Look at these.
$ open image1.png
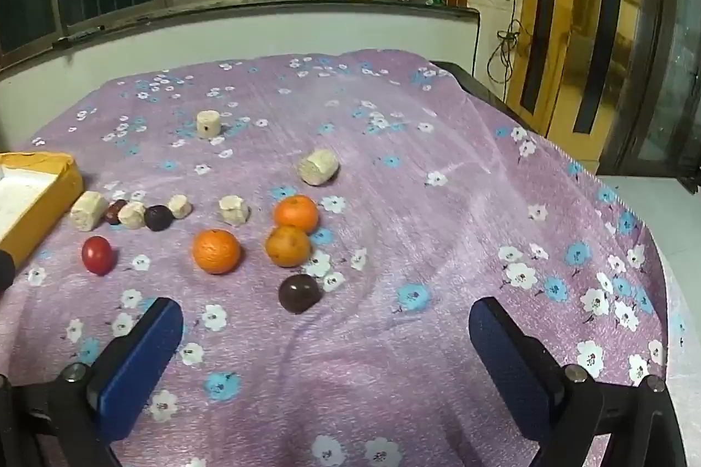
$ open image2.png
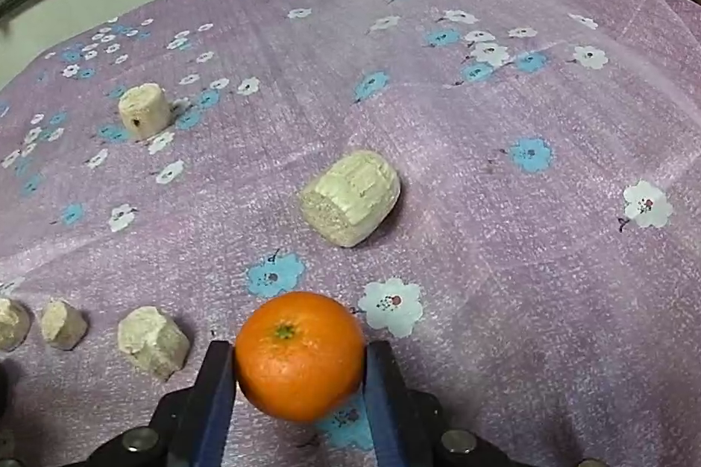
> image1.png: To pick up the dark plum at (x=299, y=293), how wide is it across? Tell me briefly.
roughly 2.8 centimeters
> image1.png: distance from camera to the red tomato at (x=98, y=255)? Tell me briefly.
It's about 22.3 centimeters away.
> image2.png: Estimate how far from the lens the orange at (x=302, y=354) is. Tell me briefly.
10.0 centimeters or so.
